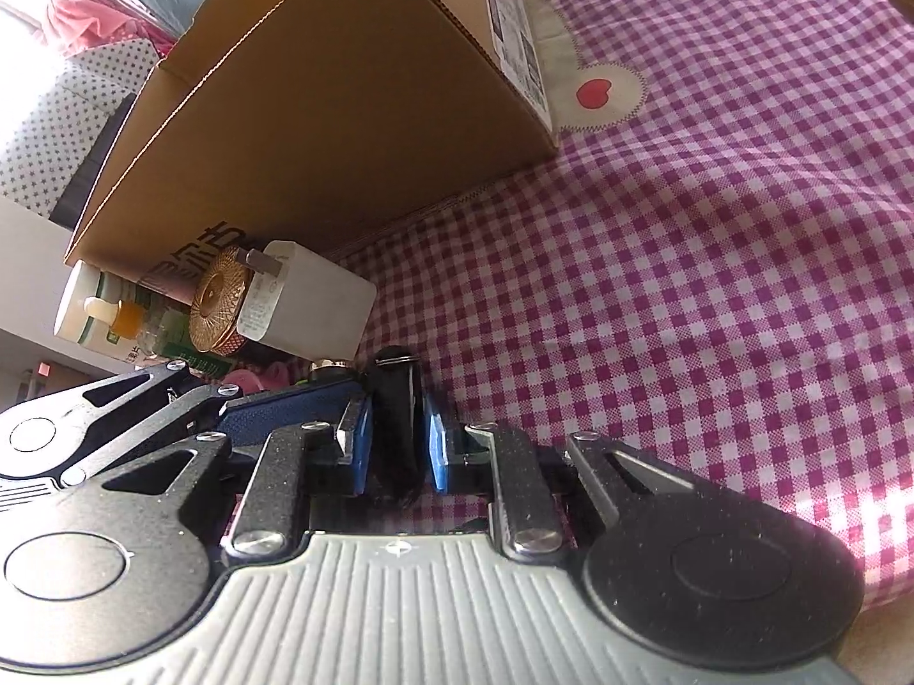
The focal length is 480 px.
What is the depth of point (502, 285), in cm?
16.9
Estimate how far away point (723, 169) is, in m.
0.117
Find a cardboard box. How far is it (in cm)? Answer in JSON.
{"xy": [337, 92], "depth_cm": 14.7}
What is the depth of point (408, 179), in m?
0.190
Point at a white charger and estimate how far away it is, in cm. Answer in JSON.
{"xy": [312, 311], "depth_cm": 18.9}
